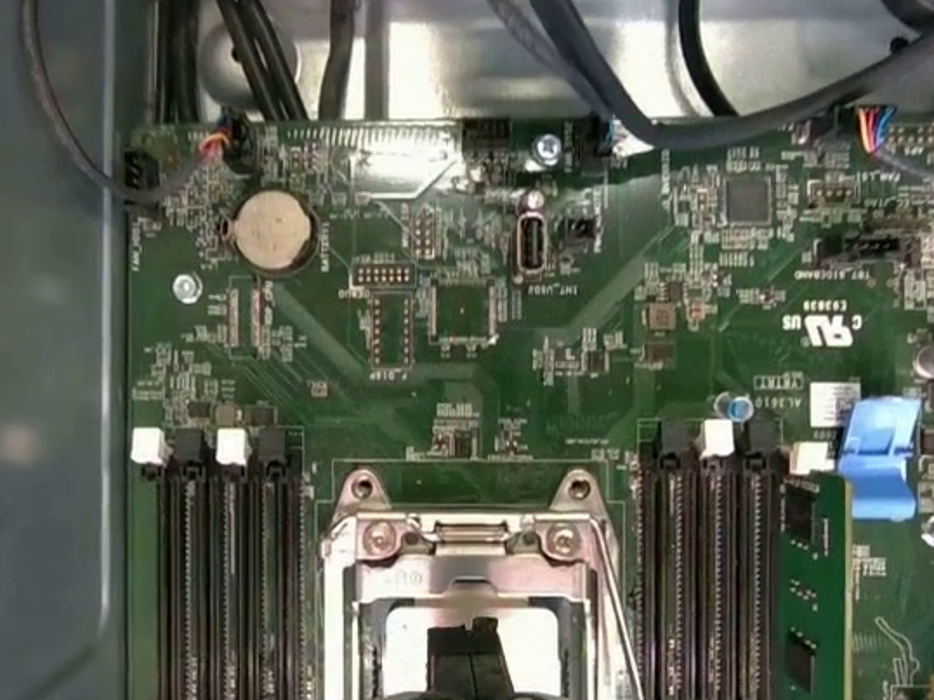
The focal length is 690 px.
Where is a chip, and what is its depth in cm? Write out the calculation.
Pixel: (747, 191)
Edges: (747, 176), (747, 223)
Span in the image = 223 - 176 = 47 px
Real span ≈ 1.2 cm
Depth = focal length * real span / span in the image = 690 * 1.2 / 47 = 17.6 cm
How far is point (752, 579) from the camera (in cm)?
17.2
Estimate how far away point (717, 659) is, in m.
0.173
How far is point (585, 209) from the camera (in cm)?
17.9
